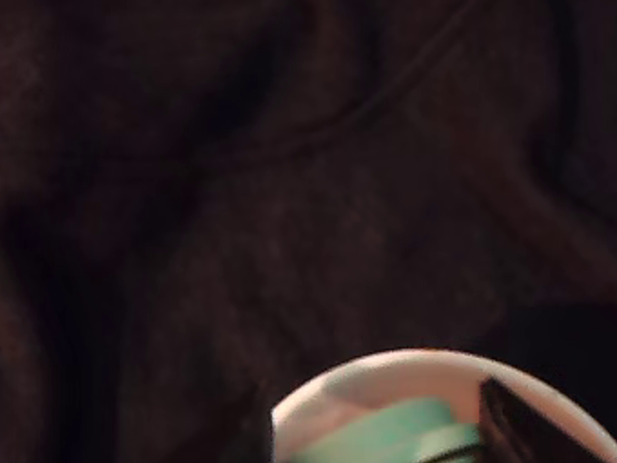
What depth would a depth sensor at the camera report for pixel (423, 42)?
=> around 25.5 cm
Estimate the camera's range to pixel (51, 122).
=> around 23.1 cm
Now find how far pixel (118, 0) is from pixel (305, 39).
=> around 5.8 cm
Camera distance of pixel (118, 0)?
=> around 25.2 cm
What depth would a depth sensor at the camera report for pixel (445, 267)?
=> around 23.4 cm
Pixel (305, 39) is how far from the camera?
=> around 25.5 cm
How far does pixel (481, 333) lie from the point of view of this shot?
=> around 22.8 cm
